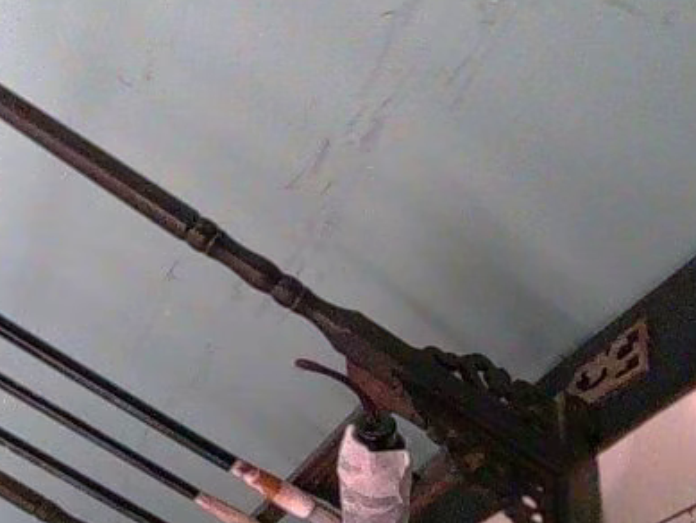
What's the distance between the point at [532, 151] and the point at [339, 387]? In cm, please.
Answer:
That's roughly 20.9 cm.
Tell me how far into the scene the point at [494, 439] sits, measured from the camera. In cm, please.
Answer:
28.8 cm or so.
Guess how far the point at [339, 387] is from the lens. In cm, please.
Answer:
The point at [339, 387] sits about 47.0 cm away.
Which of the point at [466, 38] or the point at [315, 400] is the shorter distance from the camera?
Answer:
The point at [466, 38] is nearer the lens.
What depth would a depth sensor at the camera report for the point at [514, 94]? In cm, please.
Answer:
It's about 33.1 cm away.
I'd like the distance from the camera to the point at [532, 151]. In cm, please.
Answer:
It's about 34.4 cm away.
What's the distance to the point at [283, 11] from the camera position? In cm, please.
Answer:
Roughly 33.5 cm from the viewpoint.
